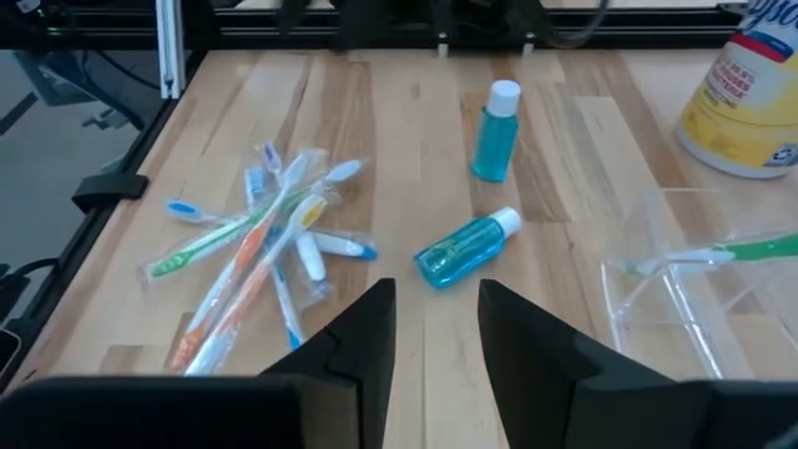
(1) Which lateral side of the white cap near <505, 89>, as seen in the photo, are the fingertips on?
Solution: left
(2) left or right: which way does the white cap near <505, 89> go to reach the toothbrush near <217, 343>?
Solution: left
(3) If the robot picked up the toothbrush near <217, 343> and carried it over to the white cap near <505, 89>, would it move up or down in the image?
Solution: up
